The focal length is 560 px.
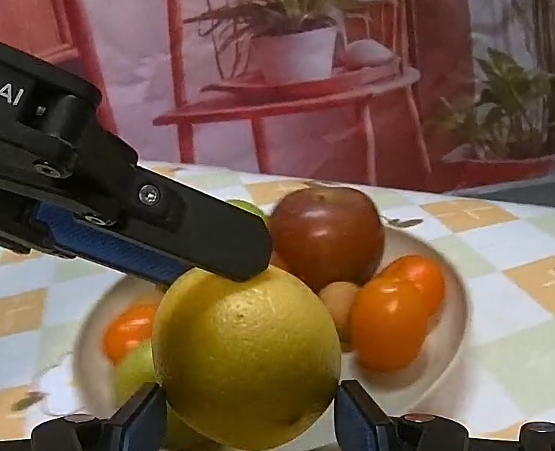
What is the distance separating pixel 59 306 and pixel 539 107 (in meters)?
0.980

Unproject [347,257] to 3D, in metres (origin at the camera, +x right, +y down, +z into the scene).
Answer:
(0.034, 0.015, 0.277)

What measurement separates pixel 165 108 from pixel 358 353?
0.731m

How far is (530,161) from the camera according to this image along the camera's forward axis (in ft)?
3.471

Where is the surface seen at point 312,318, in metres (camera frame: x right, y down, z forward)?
(0.009, 0.022, 0.135)

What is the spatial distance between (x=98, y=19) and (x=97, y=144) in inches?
31.56

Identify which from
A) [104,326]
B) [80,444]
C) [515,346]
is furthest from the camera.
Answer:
[104,326]

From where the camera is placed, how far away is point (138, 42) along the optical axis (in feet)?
2.762

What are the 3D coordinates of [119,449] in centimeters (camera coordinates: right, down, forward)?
(-2.8, 4.0, 9.3)

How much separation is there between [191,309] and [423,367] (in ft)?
0.492

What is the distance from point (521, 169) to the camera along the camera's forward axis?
1.063m

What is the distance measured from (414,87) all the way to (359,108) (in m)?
0.110

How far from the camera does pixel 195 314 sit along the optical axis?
0.426 feet

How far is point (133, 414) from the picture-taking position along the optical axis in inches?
4.18

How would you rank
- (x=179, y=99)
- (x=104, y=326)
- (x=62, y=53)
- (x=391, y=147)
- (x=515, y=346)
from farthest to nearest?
(x=391, y=147) > (x=179, y=99) > (x=62, y=53) > (x=104, y=326) > (x=515, y=346)

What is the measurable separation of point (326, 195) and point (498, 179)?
877mm

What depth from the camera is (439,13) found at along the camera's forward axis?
0.909m

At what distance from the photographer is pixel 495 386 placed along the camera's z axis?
9.12 inches

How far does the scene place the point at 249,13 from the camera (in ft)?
2.809

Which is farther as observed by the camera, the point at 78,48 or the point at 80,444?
the point at 78,48

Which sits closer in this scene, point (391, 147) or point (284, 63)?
point (284, 63)

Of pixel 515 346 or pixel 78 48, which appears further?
pixel 78 48

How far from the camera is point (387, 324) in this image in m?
0.233
